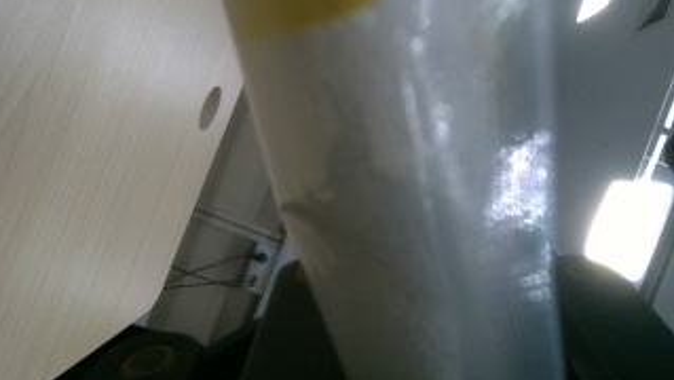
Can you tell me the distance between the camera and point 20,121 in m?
0.246

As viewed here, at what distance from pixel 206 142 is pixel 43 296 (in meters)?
0.259

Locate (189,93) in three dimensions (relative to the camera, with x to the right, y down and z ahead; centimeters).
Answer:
(-14.1, -9.3, 45.1)

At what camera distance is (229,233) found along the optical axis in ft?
6.213

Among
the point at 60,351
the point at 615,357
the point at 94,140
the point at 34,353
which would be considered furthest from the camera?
the point at 60,351

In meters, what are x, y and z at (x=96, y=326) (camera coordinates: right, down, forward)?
(-0.228, 0.130, 0.466)

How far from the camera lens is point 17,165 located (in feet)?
0.850

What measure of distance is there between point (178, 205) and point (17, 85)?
33.8 centimetres

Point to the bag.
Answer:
[429,210]

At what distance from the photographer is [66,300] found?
381mm

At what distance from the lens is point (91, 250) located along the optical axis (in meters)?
0.388

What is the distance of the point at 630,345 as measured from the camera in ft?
0.190

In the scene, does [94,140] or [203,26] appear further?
[203,26]

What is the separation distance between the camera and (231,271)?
1929 mm

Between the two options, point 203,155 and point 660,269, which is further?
point 660,269

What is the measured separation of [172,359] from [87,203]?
0.327m

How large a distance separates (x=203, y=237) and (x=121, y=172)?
5.087ft

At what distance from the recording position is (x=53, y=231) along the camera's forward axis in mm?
320
